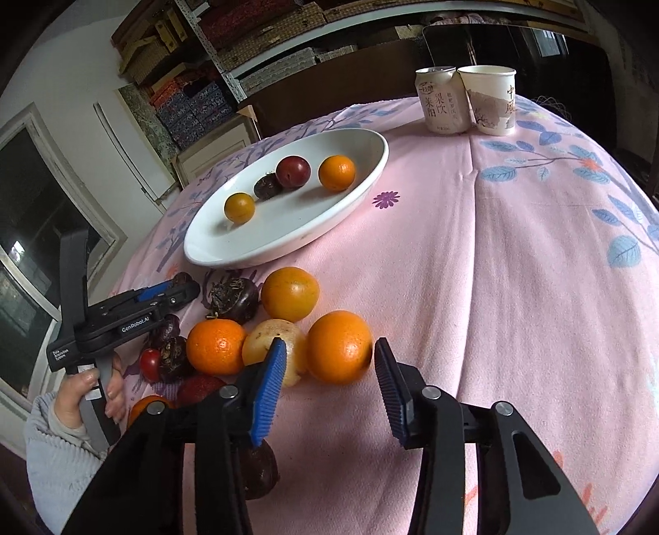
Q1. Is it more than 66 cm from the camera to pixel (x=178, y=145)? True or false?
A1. true

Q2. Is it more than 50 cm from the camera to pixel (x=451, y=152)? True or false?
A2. false

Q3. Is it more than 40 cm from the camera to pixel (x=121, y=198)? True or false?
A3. true

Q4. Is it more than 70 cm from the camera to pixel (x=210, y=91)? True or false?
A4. true

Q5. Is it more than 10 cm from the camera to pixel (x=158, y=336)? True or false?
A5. true

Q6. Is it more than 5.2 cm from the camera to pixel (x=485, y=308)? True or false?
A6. true

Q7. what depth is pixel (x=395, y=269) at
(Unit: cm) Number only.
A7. 16.8

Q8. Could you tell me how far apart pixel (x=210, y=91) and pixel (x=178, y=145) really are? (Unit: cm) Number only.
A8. 45.8

